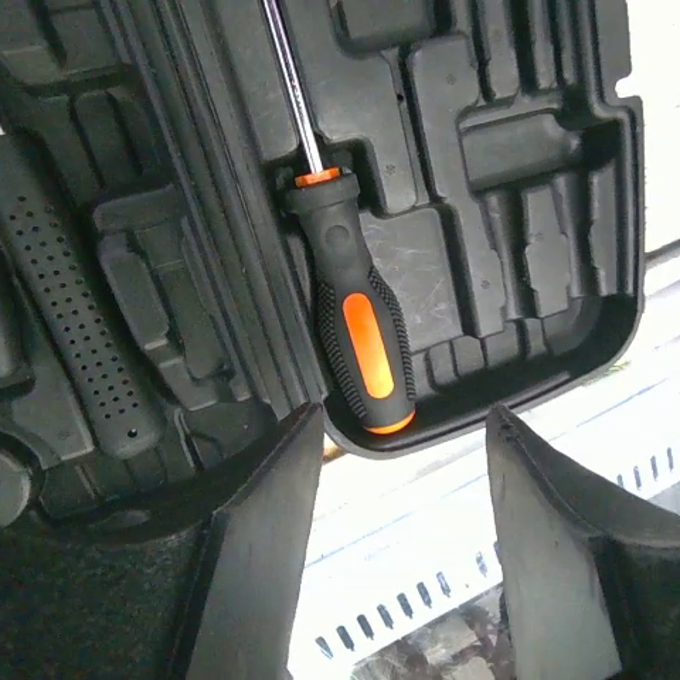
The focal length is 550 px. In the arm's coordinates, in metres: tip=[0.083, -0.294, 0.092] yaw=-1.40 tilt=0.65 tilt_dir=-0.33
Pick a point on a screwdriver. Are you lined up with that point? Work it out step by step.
Screwdriver: pixel (360, 322)
Going straight down, the gripper lands at: (354, 357)
Offset right in the picture ≈ 0.002 m
Offset up in the picture ≈ 0.013 m
Picture right, in the arm's axes = (cos(yaw), sin(yaw)) = (cos(-1.40), sin(-1.40)) = (0.170, -0.985)
Picture up, in the arm's axes = (-sin(yaw), cos(yaw)) = (0.985, 0.170)
Move = offset right × picture right + offset up × picture up = 0.002 × (0.170, -0.985) + 0.013 × (0.985, 0.170) = (0.013, 0.000) m
New position = tip + move = (0.083, -0.294) + (0.013, 0.000) = (0.096, -0.294) m
Distance to move = √(0.013² + 0.000²) = 0.013 m
Lined up (within 0.02 m)? 0.013 < 0.02, so yes
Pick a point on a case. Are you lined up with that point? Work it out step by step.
Case: pixel (476, 116)
Going straight down, the gripper lands at: (354, 357)
Offset right in the picture ≈ 0.049 m
Offset up in the picture ≈ 0.081 m
Picture right, in the arm's axes = (cos(yaw), sin(yaw)) = (cos(-1.40), sin(-1.40)) = (0.170, -0.985)
Picture up, in the arm's axes = (-sin(yaw), cos(yaw)) = (0.985, 0.170)
Move = offset right × picture right + offset up × picture up = 0.049 × (0.170, -0.985) + 0.081 × (0.985, 0.170) = (0.088, -0.034) m
New position = tip + move = (0.083, -0.294) + (0.088, -0.034) = (0.171, -0.328) m
Distance to move = √(0.088² + (-0.034)²) = 0.094 m
Lined up (within 0.02 m)? 0.094 ≥ 0.02, so no
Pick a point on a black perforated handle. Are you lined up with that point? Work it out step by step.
Black perforated handle: pixel (38, 234)
Going straight down, the gripper lands at: (354, 357)
Offset right in the picture ≈ -0.092 m
Offset up in the picture ≈ 0.045 m
Picture right, in the arm's axes = (cos(yaw), sin(yaw)) = (cos(-1.40), sin(-1.40)) = (0.170, -0.985)
Picture up, in the arm's axes = (-sin(yaw), cos(yaw)) = (0.985, 0.170)
Move = offset right × picture right + offset up × picture up = -0.092 × (0.170, -0.985) + 0.045 × (0.985, 0.170) = (0.029, 0.098) m
New position = tip + move = (0.083, -0.294) + (0.029, 0.098) = (0.112, -0.196) m
Distance to move = √(0.029² + 0.098²) = 0.102 m
Lined up (within 0.02 m)? 0.102 ≥ 0.02, so no
